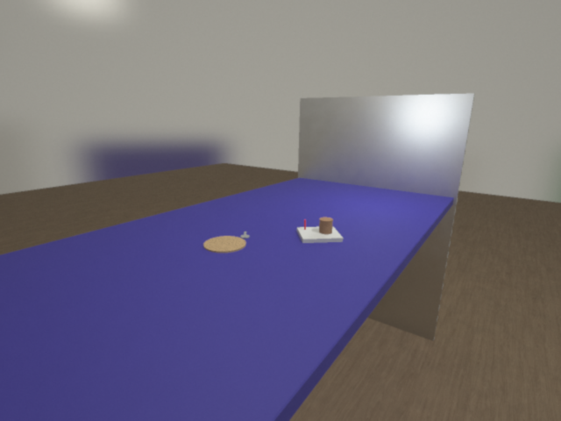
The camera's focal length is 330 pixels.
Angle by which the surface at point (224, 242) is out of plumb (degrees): 90°
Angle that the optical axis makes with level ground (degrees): 16°
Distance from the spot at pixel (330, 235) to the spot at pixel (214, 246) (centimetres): 28 cm
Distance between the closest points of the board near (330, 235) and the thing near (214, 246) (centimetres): 14 cm
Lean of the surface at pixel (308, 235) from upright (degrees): 88°
